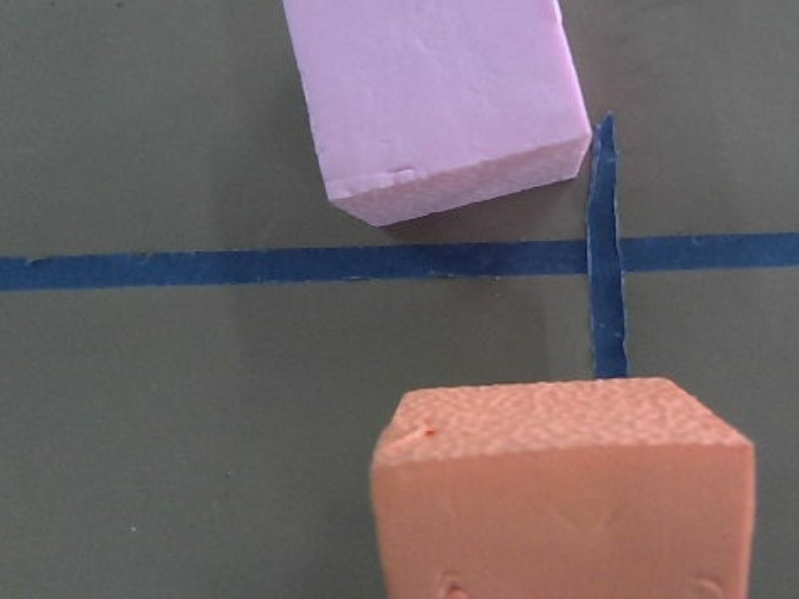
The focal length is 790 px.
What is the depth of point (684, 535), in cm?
11.8
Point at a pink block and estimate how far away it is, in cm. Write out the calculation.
Pixel: (433, 73)
Edge pixels: (305, 89), (561, 25)
Size in pixels = √((561 − 305)² + (89 − 25)²) = 264 px
Physical size ≈ 5.8 cm
Distance from the camera = focal length × physical size ÷ size in pixels = 790 × 5.8 ÷ 264 = 17.4 cm
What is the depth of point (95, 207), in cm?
22.8
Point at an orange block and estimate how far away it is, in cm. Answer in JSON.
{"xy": [562, 491], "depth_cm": 11.8}
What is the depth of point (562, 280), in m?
0.22
